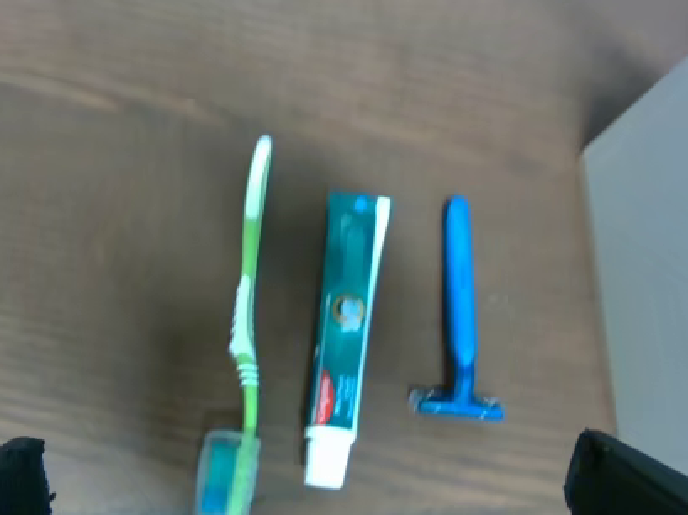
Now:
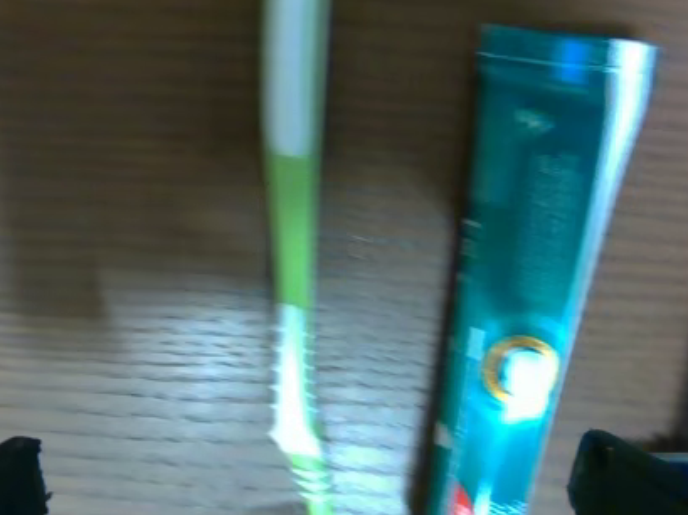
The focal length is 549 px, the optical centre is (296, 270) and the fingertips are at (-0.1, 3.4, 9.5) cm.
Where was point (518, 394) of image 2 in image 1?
[348, 317]
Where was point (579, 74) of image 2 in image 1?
[364, 205]
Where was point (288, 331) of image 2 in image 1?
[244, 285]
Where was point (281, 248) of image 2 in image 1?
[244, 250]
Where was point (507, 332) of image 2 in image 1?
[342, 291]
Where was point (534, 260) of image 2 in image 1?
[351, 263]
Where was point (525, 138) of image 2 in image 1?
[347, 224]
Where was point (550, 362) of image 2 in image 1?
[361, 306]
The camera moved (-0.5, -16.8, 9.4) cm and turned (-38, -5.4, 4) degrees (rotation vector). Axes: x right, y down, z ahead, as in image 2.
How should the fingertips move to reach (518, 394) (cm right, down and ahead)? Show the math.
Match in image 1: (348, 317)
Lens distortion: small
With the camera's turn undone = (348, 317) rotated by (38, 5.4, -4) degrees = (407, -98)
Disparity in y = -98 − 394 = -492 px
Pixels from centre = -98 − 270 = -368 px
Depth = (focal length × move down − pixels from centre × move ahead) ÷ disparity = (549 × (-16.8) − (-368) × 9.4) ÷ (-492) = (-9223.2 − (-3459.2)) ÷ (-492) = -5764 ÷ (-492) = 11.7 cm
Right of the camera = (x − centre x) × depth ÷ focal length = (518 − 296) × 11.7 ÷ 549 = 4.7 cm
Down from the camera = (y − centre y) × depth ÷ focal length = (394 − 270) × 11.7 ÷ 549 = 2.6 cm
Offset = (right, down, depth) − fingertips = (4.7, 2.6, 11.7) − (-0.1, 3.4, 9.5) = (4.8, -0.8, 2.2) cm
If I closed now, would that point be between the fingertips? no
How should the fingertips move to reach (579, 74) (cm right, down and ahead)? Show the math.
Match in image 1: (364, 205)
Lens distortion: small
With the camera's turn undone = (364, 205) rotated by (38, 5.4, -4) degrees = (435, -292)
Disparity in y = -292 − 74 = -366 px
Pixels from centre = -292 − 270 = -562 px
Depth = (focal length × move down − pixels from centre × move ahead) ÷ disparity = (549 × (-16.8) − (-562) × 9.4) ÷ (-366) = (-9223.2 − (-5282.8)) ÷ (-366) = -3940.4 ÷ (-366) = 10.8 cm
Right of the camera = (x − centre x) × depth ÷ focal length = (579 − 296) × 10.8 ÷ 549 = 5.6 cm
Down from the camera = (y − centre y) × depth ÷ focal length = (74 − 270) × 10.8 ÷ 549 = -3.9 cm
Offset = (right, down, depth) − fingertips = (5.6, -3.9, 10.8) − (-0.1, 3.4, 9.5) = (5.7, -7.3, 1.3) cm
If I closed now, would that point be between the fingertips? no
